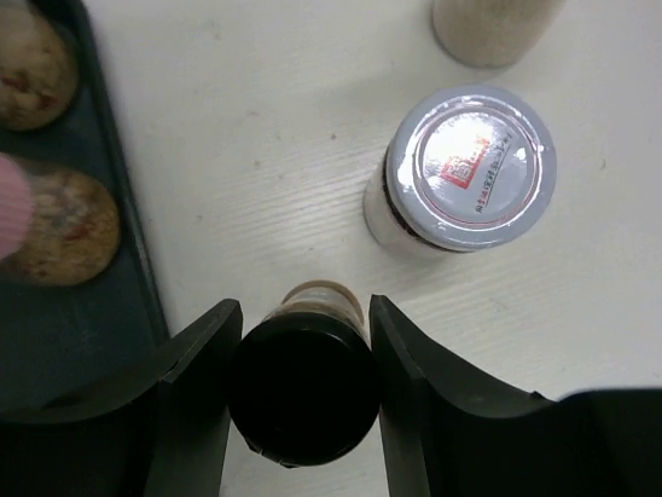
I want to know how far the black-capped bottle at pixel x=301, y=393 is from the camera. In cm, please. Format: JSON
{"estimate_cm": 11.8}
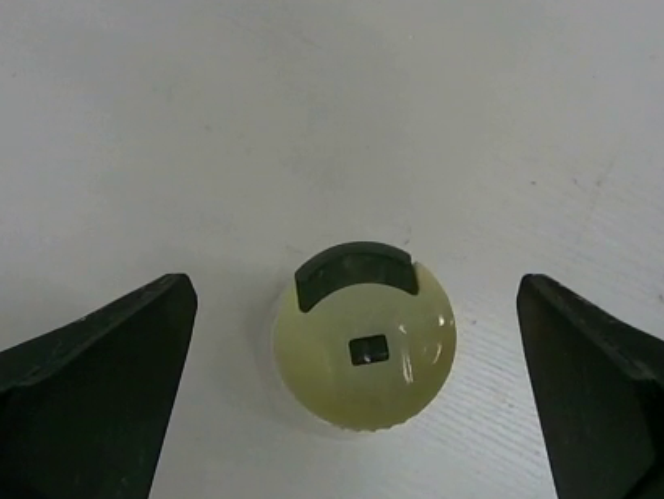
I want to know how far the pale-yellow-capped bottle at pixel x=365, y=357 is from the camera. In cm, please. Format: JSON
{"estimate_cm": 15.7}
